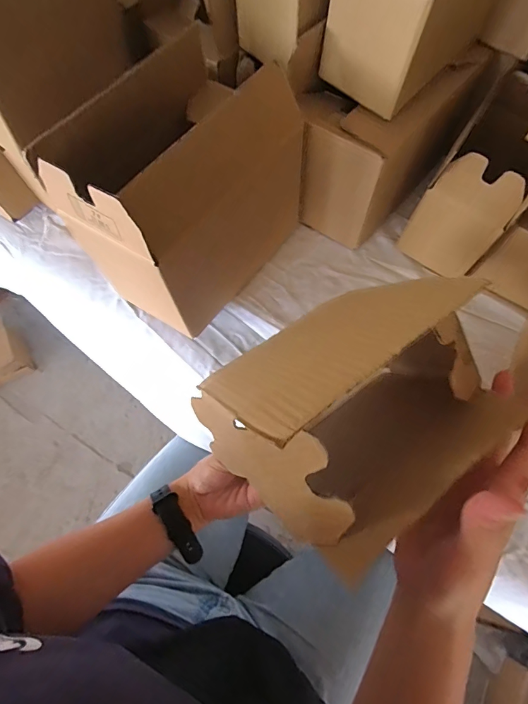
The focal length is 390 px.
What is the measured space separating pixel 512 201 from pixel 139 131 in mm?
401

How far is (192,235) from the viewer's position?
380mm

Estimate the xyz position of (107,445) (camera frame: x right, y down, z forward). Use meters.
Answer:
(-0.426, 0.254, 1.070)

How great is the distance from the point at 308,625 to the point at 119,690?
31.2 cm

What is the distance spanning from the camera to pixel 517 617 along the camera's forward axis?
17.09 inches

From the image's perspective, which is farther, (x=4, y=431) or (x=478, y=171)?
(x=4, y=431)

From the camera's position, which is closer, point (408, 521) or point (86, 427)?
point (408, 521)

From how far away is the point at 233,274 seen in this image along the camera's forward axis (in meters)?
0.481

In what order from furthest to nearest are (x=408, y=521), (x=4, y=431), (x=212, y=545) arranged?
(x=4, y=431) > (x=212, y=545) > (x=408, y=521)

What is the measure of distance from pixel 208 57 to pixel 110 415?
34.90 inches

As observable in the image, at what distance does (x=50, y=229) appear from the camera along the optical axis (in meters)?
0.565

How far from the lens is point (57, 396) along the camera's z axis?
109.5 centimetres

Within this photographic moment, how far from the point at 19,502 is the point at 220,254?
971mm

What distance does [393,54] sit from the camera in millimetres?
362

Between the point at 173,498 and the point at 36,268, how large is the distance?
408 millimetres

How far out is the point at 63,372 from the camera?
1109 mm

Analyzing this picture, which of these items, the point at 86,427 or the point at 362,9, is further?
the point at 86,427

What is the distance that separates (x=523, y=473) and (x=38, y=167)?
436mm

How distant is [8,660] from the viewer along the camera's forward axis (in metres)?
0.220

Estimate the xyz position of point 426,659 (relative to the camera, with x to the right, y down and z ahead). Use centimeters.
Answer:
(10.4, 19.6, 25.1)

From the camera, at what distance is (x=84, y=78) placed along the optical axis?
1.459ft

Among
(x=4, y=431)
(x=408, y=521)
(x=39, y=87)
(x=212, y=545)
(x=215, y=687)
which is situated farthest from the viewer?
(x=4, y=431)

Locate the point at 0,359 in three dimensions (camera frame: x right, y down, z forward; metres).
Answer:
(-0.727, 0.022, 1.084)
